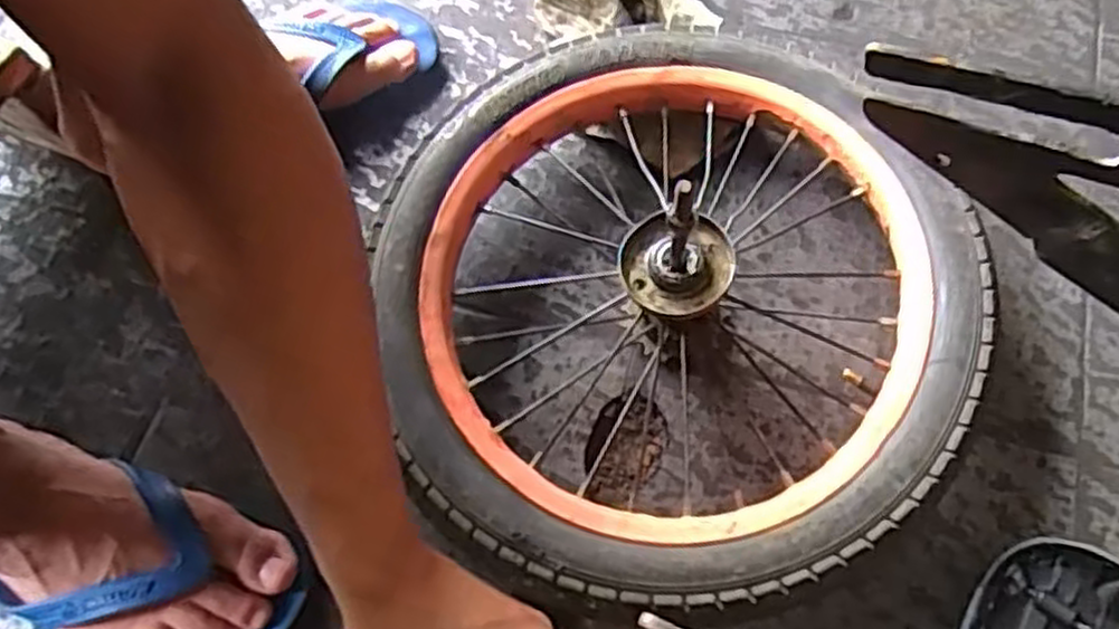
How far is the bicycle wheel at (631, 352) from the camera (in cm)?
55.0
